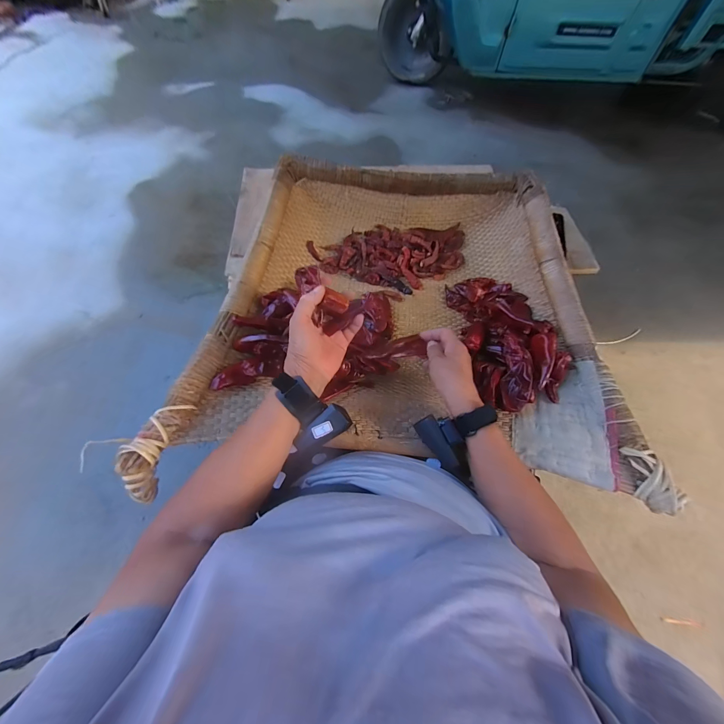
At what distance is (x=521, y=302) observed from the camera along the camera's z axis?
60.1 cm

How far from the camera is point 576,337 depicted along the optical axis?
52.4cm

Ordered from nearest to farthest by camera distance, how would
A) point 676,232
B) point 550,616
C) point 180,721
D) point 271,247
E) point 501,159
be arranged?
point 180,721 → point 550,616 → point 271,247 → point 676,232 → point 501,159

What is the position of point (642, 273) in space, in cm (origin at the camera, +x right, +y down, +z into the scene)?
(108.9, -34.2, 125.3)

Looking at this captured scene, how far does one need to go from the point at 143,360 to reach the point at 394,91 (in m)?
2.230

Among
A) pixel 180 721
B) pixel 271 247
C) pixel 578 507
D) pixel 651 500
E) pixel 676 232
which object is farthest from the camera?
pixel 676 232

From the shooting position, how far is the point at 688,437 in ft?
3.478

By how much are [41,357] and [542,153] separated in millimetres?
2434

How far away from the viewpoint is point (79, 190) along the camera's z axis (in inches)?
60.30

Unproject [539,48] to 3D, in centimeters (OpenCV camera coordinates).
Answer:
(86.8, -153.2, 157.9)

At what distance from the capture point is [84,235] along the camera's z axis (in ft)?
4.741

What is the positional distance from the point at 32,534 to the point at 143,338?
636 mm

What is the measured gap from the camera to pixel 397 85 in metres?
2.121

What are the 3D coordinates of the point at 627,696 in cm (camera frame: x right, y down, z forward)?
(14.7, 18.6, 17.9)

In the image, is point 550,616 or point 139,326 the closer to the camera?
point 550,616

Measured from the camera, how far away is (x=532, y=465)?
1.429ft

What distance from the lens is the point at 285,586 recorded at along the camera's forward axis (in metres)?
0.211

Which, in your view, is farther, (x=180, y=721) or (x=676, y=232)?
(x=676, y=232)

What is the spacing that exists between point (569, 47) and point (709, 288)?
4.464 ft

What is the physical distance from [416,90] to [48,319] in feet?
7.739

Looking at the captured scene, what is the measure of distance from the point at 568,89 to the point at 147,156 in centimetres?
236.2

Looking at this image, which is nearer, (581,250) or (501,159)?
(581,250)

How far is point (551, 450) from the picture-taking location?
44.5cm
